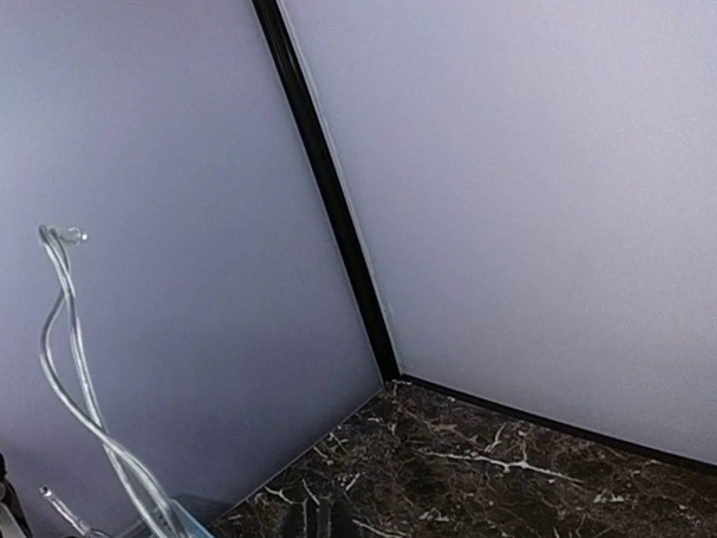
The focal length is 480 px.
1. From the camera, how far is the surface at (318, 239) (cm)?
The camera is 87.3cm from the surface at (318, 239).
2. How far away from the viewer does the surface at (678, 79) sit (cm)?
The camera is 39.7cm from the surface at (678, 79).
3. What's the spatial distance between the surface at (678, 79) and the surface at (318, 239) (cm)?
Roughly 64.7cm in a straight line.
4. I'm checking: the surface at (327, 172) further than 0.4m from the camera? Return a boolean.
true
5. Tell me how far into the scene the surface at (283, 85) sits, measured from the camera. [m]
Maybe 0.794m.
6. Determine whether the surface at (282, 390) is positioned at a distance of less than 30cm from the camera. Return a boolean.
false
